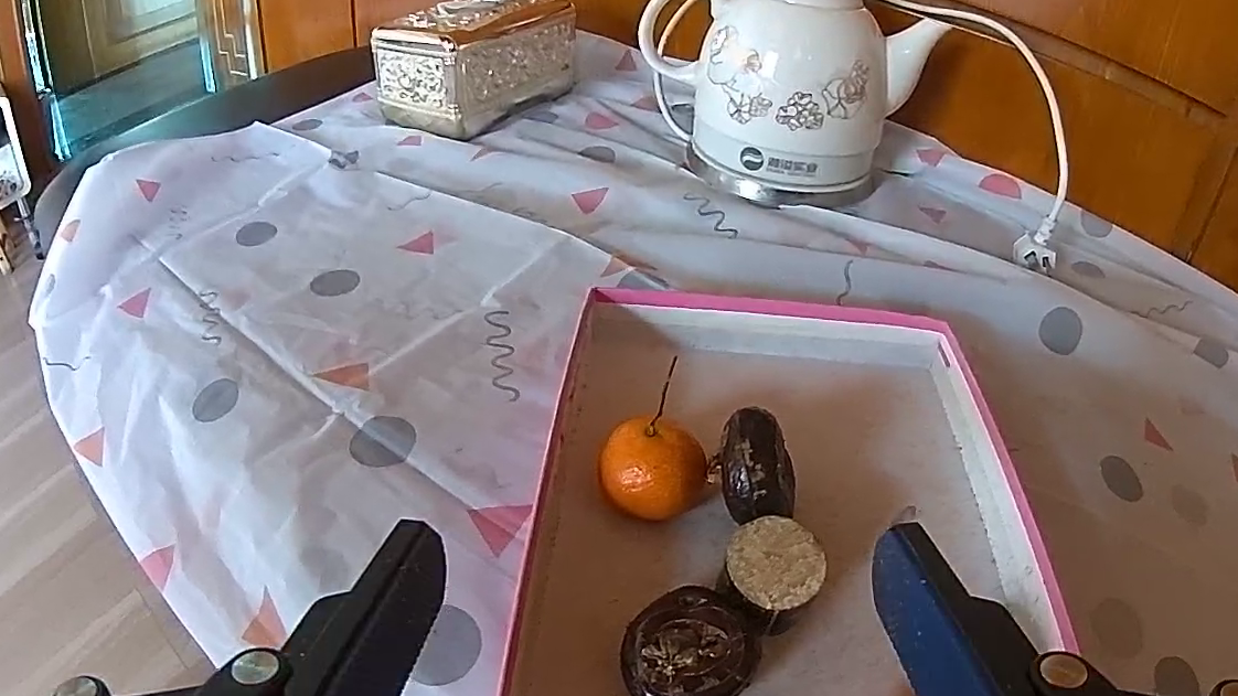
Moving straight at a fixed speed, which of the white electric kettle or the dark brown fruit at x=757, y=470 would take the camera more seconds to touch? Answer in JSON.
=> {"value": "the white electric kettle"}
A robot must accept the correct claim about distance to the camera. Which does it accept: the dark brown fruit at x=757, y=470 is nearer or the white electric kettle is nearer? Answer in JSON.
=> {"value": "the dark brown fruit is nearer"}
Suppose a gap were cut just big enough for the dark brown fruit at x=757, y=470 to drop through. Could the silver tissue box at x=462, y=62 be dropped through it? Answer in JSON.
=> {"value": "no"}
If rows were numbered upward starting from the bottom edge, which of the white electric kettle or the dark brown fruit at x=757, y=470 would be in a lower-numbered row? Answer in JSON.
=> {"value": "the dark brown fruit"}
